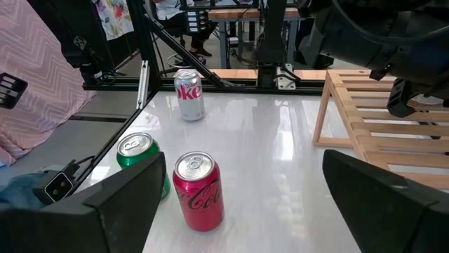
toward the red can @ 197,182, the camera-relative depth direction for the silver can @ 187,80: closer
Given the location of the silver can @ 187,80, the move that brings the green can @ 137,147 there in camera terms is 2 inches right, 6 inches up and 8 inches forward.
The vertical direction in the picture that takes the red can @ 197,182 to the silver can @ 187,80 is up.
